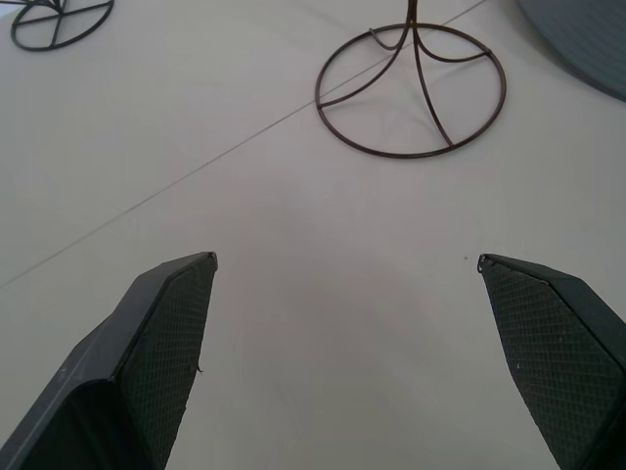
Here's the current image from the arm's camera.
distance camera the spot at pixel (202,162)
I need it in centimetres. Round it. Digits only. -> 31
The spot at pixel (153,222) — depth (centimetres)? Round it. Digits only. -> 29
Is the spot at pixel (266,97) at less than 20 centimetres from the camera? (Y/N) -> N
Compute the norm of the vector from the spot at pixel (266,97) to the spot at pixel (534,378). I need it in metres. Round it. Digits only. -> 0.30
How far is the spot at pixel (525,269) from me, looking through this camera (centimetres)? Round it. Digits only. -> 8
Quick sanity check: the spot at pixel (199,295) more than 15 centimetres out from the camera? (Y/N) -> N
